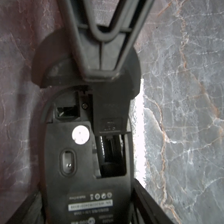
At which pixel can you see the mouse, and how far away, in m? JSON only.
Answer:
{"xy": [85, 177], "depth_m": 0.073}

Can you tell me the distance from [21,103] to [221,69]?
0.185m

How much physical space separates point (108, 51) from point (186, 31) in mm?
129

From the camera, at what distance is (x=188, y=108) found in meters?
0.131

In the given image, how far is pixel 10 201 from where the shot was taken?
0.084 meters

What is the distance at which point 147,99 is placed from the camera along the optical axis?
122 mm

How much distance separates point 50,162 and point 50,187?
0.50 inches

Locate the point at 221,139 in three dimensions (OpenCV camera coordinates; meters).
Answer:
(0.094, 0.022, 0.135)

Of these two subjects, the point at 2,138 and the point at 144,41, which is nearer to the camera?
the point at 2,138

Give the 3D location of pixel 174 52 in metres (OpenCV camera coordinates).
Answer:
(0.057, -0.052, 0.136)

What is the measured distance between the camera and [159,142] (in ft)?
0.393

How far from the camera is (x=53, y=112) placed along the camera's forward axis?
7.2 centimetres

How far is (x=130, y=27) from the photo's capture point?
0.050m

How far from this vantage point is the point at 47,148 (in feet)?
0.222

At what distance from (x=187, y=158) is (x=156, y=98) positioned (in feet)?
0.175

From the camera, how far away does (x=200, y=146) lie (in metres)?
0.129

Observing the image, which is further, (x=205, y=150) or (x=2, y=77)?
(x=205, y=150)

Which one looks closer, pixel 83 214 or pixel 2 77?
pixel 83 214
